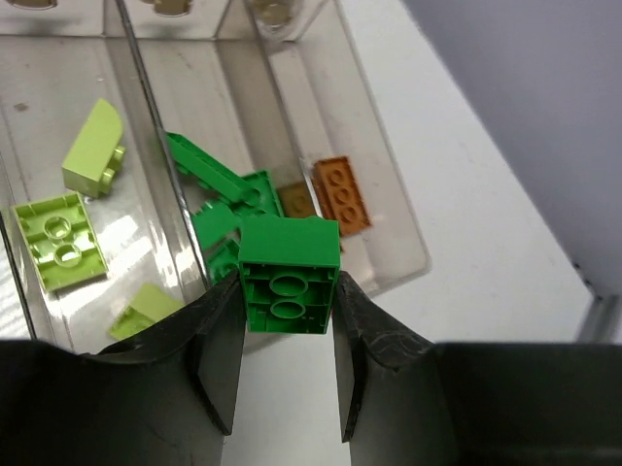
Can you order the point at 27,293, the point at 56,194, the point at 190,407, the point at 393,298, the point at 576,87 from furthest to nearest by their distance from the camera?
the point at 576,87 → the point at 393,298 → the point at 56,194 → the point at 27,293 → the point at 190,407

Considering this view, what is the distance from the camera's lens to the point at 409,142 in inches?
15.03

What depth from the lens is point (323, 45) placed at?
0.311 metres

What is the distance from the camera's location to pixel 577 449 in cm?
2.9

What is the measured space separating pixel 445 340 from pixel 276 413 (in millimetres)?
175

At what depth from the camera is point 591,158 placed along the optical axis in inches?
17.50

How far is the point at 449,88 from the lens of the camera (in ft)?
1.416

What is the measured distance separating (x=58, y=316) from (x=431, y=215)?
1.035 feet

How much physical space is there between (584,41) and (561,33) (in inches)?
0.93

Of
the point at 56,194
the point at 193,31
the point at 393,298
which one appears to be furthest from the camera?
the point at 393,298

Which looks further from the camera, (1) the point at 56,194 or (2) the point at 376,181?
(2) the point at 376,181

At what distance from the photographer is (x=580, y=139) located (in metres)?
0.440

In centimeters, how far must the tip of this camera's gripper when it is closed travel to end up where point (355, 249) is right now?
17.7

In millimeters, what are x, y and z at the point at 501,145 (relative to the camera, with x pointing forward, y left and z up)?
(501, -261, 121)

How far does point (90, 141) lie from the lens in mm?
208

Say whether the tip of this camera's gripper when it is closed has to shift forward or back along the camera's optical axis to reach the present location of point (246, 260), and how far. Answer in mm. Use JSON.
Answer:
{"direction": "back", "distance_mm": 32}

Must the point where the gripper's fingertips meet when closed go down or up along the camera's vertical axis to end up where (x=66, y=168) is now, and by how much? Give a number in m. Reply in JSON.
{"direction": "up", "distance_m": 0.053}

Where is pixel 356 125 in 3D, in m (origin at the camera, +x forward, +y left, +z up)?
(0.303, -0.042, 0.088)

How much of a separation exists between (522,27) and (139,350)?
0.504 meters

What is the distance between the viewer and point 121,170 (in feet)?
0.803

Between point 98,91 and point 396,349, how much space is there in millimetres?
259

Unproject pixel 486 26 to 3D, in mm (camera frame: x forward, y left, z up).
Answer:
(435, -211, 243)

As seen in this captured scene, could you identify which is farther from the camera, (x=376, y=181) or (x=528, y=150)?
(x=528, y=150)

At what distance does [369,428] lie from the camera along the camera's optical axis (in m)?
0.064

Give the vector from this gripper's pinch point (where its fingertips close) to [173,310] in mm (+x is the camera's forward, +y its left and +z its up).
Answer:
(63, 67, -24)

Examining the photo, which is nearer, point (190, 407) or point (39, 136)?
point (190, 407)

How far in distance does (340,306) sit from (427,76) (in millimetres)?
390
